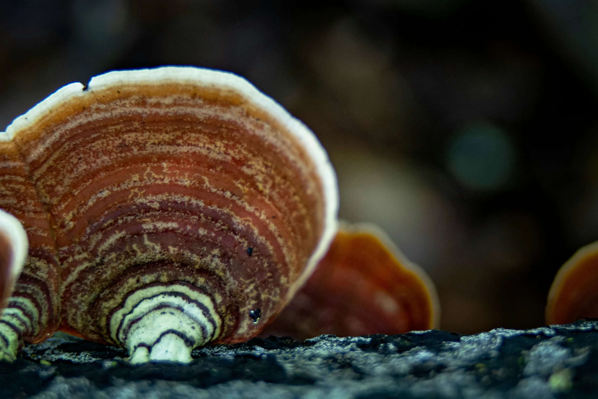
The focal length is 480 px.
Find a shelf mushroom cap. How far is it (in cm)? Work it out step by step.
Pixel: (361, 290)
Opposite edges: (262, 331), (429, 277)
Span in pixels = sqrt((429 - 262)^2 + (331 - 277)^2) = 176 px
Real span ≈ 2.9 cm
Distance = focal length * real span / span in pixels = 480 * 2.9 / 176 = 7.9 cm
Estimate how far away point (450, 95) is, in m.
0.12
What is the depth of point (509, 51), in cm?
11.5
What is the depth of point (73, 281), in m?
0.06
